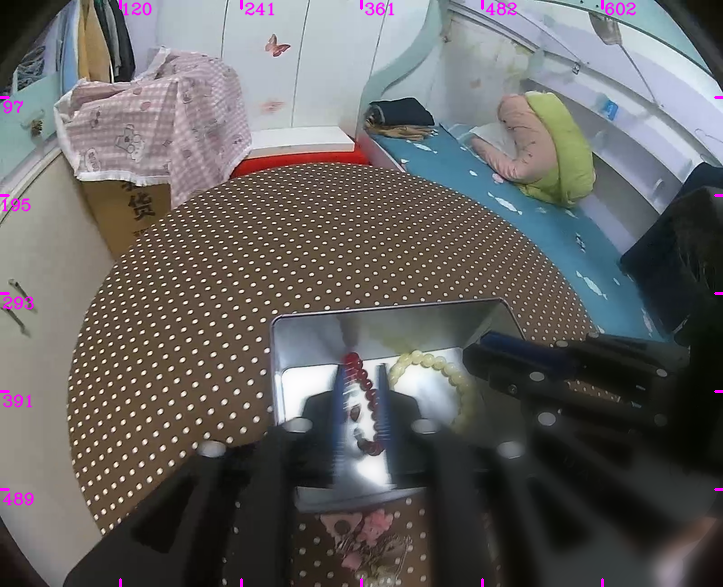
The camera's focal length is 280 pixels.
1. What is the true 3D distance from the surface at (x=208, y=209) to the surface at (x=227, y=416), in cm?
That's roughly 24.2 centimetres.
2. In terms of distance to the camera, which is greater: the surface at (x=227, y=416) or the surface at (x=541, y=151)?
The surface at (x=541, y=151) lies farther out.
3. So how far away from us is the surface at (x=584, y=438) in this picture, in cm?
6.6 centimetres or so.
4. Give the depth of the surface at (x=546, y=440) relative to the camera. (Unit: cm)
It's about 7.2 centimetres away.
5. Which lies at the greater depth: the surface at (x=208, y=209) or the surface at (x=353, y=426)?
The farther one is the surface at (x=208, y=209).
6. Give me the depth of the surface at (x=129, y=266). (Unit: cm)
Approximately 21.6 centimetres.
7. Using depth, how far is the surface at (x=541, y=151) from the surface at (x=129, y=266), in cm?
Roughly 152.4 centimetres in a straight line.
